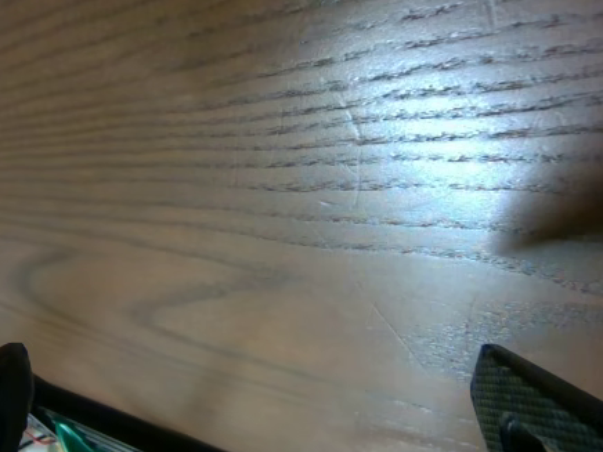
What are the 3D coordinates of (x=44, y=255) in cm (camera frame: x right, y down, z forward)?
(-12.5, 1.4, 20.6)

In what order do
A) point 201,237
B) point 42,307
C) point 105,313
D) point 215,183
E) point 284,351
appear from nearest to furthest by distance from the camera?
point 215,183 → point 201,237 → point 284,351 → point 105,313 → point 42,307

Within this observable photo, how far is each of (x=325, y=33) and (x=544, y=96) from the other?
1.55 inches

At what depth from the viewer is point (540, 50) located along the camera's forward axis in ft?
0.248

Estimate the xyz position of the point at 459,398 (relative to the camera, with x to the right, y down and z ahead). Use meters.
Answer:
(0.051, 0.057, 0.155)

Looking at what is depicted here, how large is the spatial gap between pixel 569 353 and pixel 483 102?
0.244 feet

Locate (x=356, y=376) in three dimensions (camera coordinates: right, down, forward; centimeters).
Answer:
(2.0, 5.6, 17.1)

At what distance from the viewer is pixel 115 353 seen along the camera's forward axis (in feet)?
0.867

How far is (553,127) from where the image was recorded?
0.084 m

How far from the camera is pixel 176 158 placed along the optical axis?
124 millimetres

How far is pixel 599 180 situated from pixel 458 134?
1.01 inches

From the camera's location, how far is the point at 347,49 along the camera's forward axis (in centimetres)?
8.6

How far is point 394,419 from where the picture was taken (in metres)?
0.183

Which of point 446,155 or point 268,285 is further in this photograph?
point 268,285

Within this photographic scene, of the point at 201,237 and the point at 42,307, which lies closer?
the point at 201,237

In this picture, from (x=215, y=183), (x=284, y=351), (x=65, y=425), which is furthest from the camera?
(x=65, y=425)

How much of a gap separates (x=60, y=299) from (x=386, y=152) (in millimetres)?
214

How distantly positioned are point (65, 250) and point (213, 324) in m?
0.077

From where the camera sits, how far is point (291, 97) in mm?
97

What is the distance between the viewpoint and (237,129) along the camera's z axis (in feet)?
0.358

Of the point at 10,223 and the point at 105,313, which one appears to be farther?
the point at 105,313

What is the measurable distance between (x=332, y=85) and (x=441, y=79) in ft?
0.068

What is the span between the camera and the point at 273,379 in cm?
20.0
